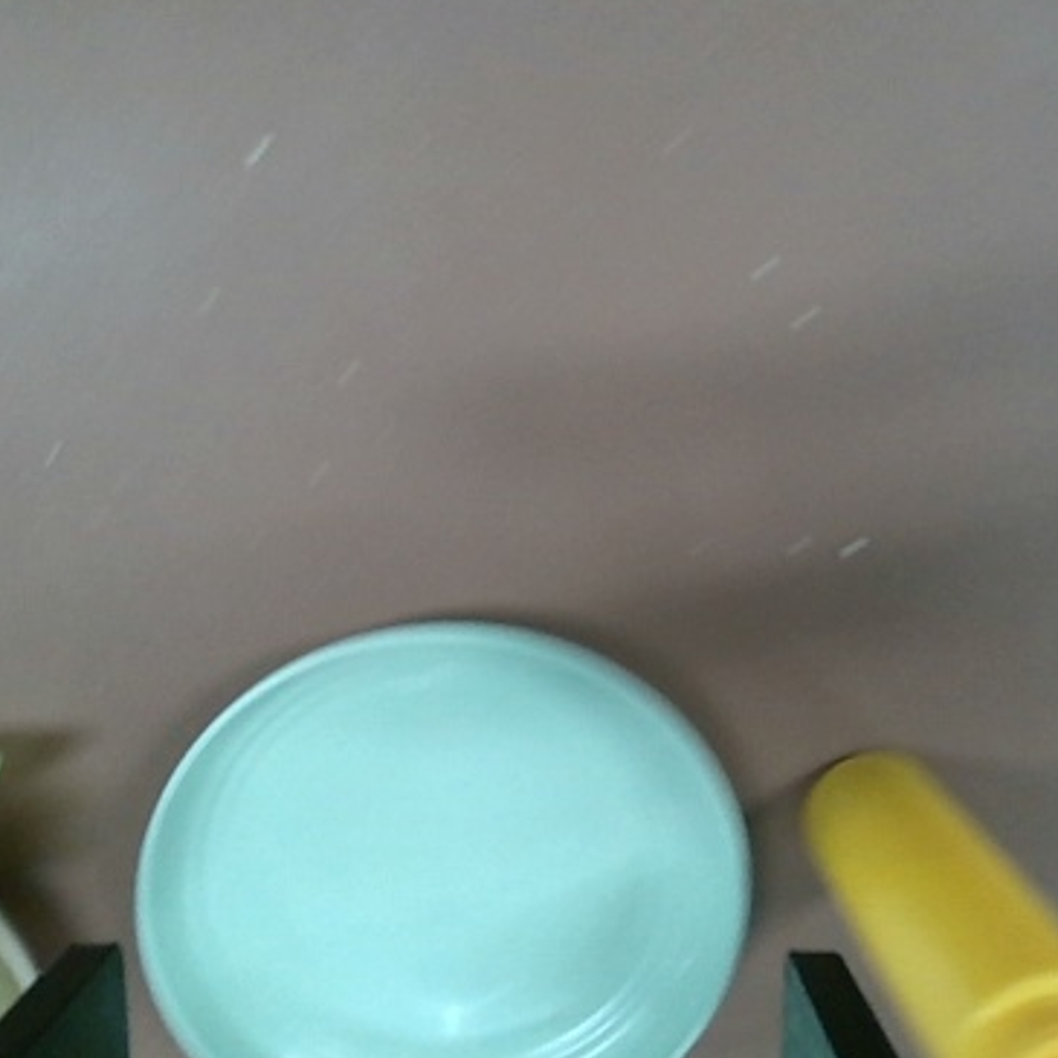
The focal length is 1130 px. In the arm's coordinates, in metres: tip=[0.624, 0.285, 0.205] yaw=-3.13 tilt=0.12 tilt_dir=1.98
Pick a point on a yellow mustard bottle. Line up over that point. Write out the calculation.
Yellow mustard bottle: pixel (1013, 1007)
Spot straight below the gripper: (470, 628)
Offset right in the picture ≈ 0.126 m
Offset up in the picture ≈ -0.065 m
Picture right, in the arm's axes = (cos(yaw), sin(yaw)) = (cos(-3.13), sin(-3.13)) = (-1.000, -0.012)
Picture up, in the arm's axes = (-sin(yaw), cos(yaw)) = (0.012, -1.000)
Move = offset right * picture right + offset up * picture up = 0.126 * (-1.000, -0.012) + (-0.065) * (0.012, -1.000) = (-0.127, 0.063) m
Goal = tip + move = (0.624, 0.285) + (-0.127, 0.063) = (0.497, 0.348) m
Length of the move = sqrt((-0.127)^2 + 0.063^2) = 0.142 m
Already lined up (within 0.02 m)? 0.142 >= 0.02, so no
